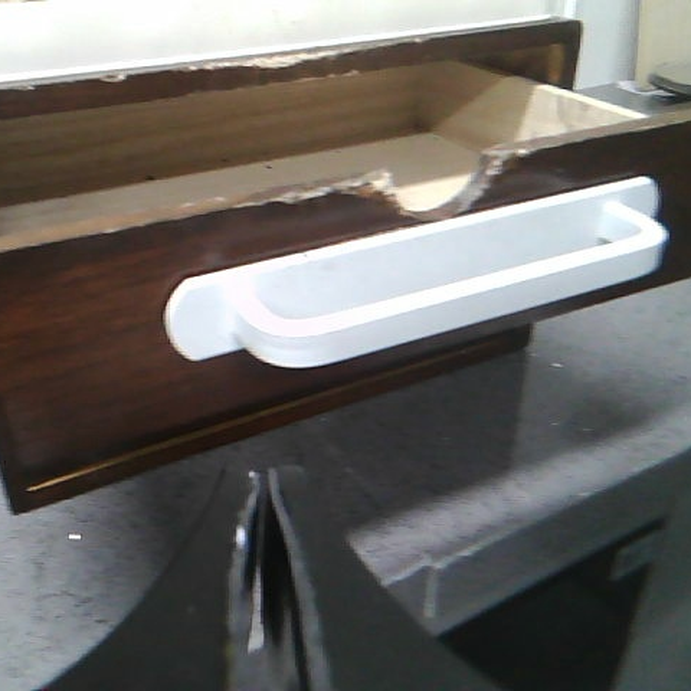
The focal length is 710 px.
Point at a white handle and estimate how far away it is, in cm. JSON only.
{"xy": [336, 303], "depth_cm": 23.7}
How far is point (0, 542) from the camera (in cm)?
36.1
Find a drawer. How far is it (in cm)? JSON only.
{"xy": [195, 258], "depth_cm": 22.4}
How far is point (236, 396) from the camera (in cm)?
25.4
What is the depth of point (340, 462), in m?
0.40
